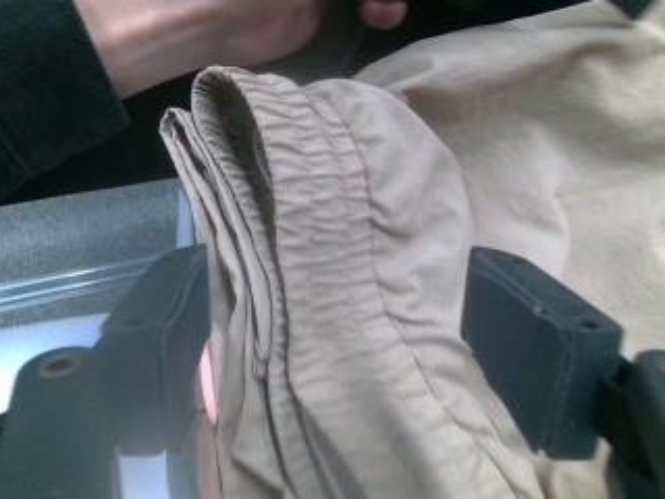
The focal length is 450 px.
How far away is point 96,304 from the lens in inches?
40.60

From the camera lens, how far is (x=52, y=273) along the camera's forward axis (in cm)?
109.3

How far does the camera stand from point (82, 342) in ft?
0.688

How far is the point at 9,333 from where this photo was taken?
0.212 meters

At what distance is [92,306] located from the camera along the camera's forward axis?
102.8 cm

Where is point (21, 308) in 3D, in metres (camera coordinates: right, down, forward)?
(-0.747, 0.143, 1.021)

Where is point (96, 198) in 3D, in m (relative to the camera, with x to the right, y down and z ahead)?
(-0.699, -0.151, 1.281)

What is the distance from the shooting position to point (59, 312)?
1013 millimetres

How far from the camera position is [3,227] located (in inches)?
47.36

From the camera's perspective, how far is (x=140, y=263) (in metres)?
1.121

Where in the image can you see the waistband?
(314,238)
